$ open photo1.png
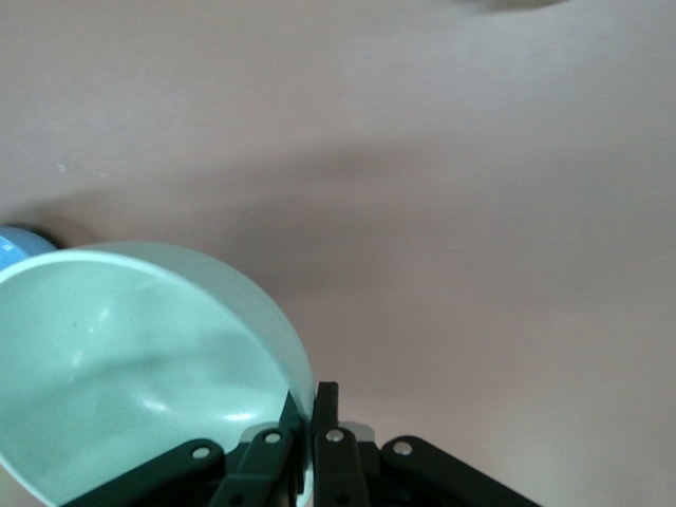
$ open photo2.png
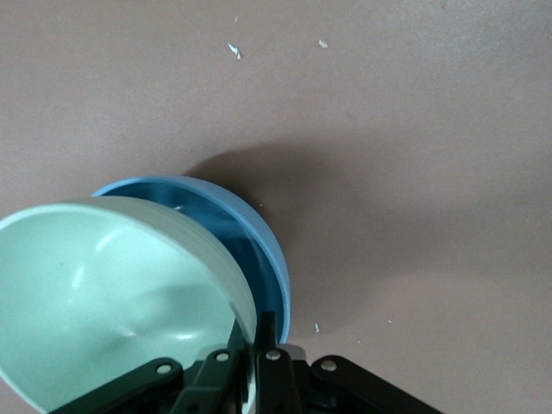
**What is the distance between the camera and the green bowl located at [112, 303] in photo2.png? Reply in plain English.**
0.187 m, roughly.

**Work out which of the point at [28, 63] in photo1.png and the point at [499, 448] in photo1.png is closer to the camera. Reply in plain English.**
That would be the point at [28, 63] in photo1.png.

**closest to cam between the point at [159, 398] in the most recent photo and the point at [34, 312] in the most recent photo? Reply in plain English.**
That would be the point at [159, 398] in the most recent photo.

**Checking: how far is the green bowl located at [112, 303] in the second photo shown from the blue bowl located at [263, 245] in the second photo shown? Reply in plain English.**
The distance is about 0.094 m.

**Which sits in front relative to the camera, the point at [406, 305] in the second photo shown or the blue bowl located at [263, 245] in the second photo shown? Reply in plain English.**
The blue bowl located at [263, 245] in the second photo shown sits closer.

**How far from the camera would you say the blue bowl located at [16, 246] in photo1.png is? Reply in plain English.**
I'd say 0.406 m.

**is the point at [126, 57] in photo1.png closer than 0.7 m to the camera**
yes

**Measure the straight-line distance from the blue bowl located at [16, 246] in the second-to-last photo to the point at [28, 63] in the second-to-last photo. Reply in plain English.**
approx 0.176 m

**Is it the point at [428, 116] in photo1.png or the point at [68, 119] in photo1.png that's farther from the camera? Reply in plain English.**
The point at [68, 119] in photo1.png.

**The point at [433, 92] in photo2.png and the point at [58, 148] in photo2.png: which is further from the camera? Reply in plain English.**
The point at [58, 148] in photo2.png, by depth.

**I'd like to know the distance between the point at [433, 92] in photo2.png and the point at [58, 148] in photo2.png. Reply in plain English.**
Straight line: 0.244 m.

